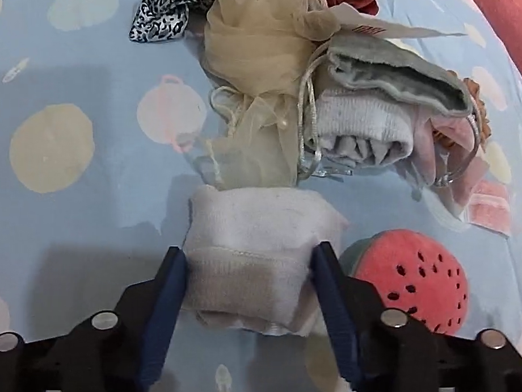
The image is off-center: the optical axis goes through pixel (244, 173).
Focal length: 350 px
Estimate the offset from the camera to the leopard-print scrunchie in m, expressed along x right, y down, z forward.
-0.047, -0.085, 0.182
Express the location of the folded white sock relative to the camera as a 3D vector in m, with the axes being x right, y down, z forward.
0.002, 0.032, 0.119
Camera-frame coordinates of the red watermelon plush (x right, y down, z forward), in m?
0.067, 0.051, 0.126
